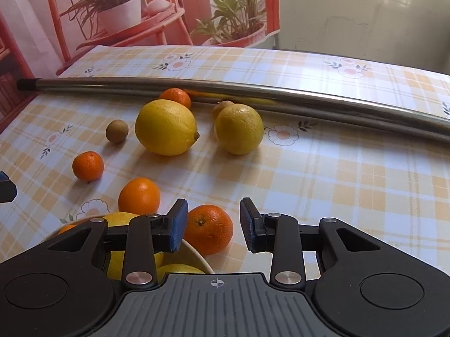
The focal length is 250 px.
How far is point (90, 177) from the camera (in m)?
0.243
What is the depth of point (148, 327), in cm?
4.1
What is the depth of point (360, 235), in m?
0.074
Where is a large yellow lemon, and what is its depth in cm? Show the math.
Position in the image: (166, 128)
Edges: (143, 107), (188, 148)
Size in the image = sqrt((188 - 143)**2 + (148 - 107)**2) = 61 px
True size ~ 5.9 cm
Distance from the camera = focal length * true size / size in the image = 250 * 5.9 / 61 = 24.2 cm
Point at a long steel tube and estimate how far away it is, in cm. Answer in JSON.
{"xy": [306, 104], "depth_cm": 24.8}
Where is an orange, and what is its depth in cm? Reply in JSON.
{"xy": [209, 228], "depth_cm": 16.9}
